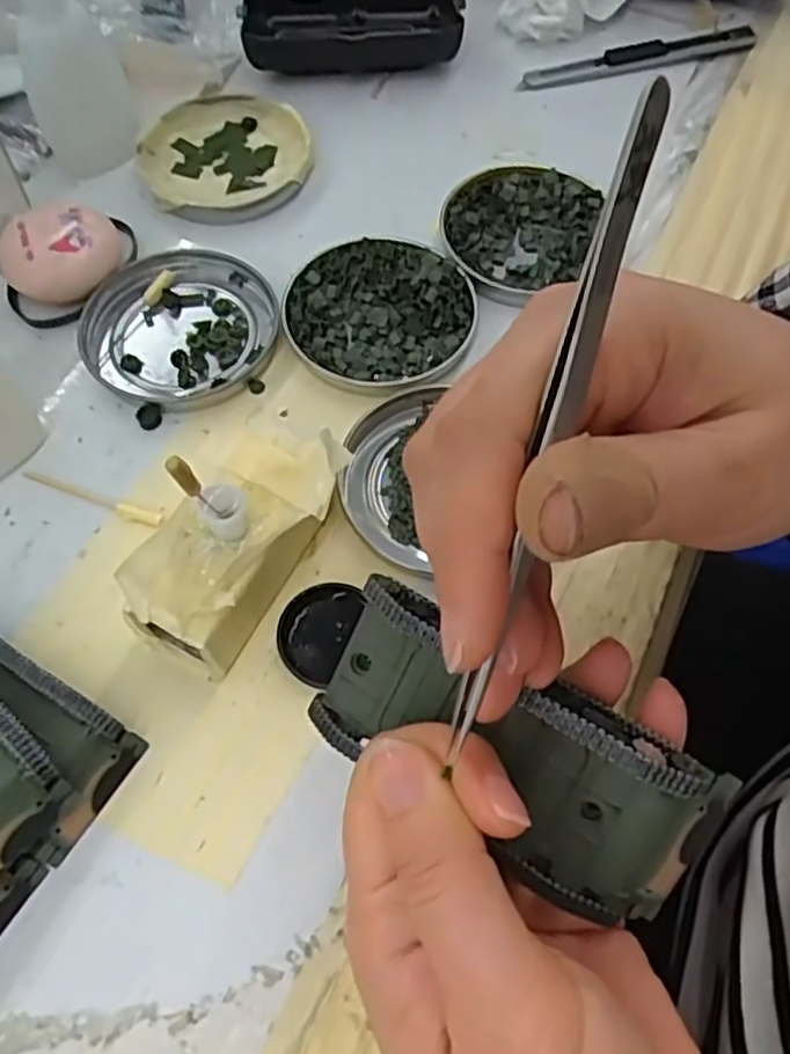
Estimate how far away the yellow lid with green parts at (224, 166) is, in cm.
36.5
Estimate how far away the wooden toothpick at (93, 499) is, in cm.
28.5
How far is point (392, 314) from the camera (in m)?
0.317
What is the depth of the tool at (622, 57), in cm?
40.2
